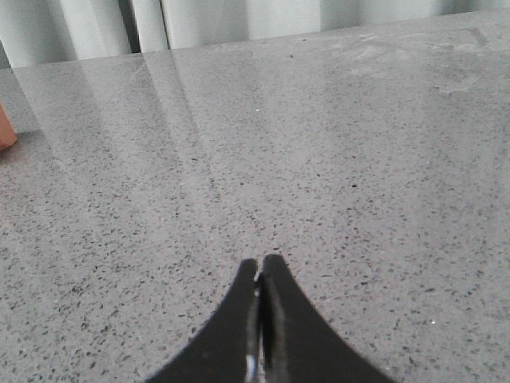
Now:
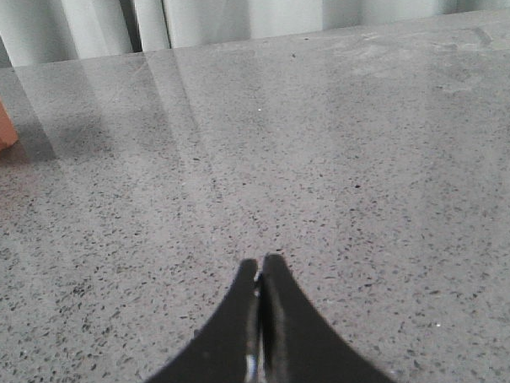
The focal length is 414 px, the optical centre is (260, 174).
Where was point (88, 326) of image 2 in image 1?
[86, 325]
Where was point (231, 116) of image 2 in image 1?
[229, 117]
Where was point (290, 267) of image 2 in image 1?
[288, 265]
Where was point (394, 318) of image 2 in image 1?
[389, 315]
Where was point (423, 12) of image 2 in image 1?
[420, 13]
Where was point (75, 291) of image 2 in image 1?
[74, 290]
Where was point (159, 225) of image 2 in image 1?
[158, 225]
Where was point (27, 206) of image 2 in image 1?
[26, 206]
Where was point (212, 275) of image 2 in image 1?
[209, 274]
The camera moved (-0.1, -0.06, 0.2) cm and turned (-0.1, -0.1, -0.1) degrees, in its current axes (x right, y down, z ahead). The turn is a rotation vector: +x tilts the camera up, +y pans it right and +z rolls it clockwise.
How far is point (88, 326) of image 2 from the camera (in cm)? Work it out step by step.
Match in image 1: (86, 325)
Lens distortion: small
Corrected for the turn = (86, 325) rotated by (0.1, 0.1, 0.1) degrees = (87, 324)
Shift in y = 324 - 326 = -2 px, too small to triangulate
Depth by eye ≈ 19.4 cm
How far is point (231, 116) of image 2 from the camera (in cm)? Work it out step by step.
Match in image 1: (229, 117)
Lens distortion: small
Corrected for the turn = (229, 117) rotated by (0.1, 0.1, 0.1) degrees = (230, 116)
Shift in x = 230 - 231 = -1 px, too small to triangulate
Depth by eye ≈ 38.5 cm
